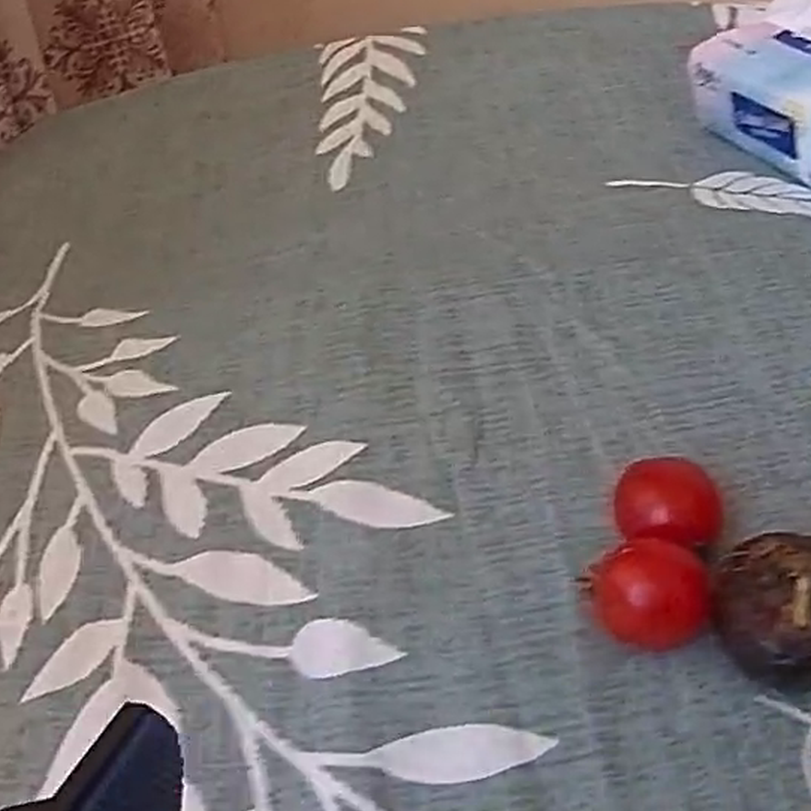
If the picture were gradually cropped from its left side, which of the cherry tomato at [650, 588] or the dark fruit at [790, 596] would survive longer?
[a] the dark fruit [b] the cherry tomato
a

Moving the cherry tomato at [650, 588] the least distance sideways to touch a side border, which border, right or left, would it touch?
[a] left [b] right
b

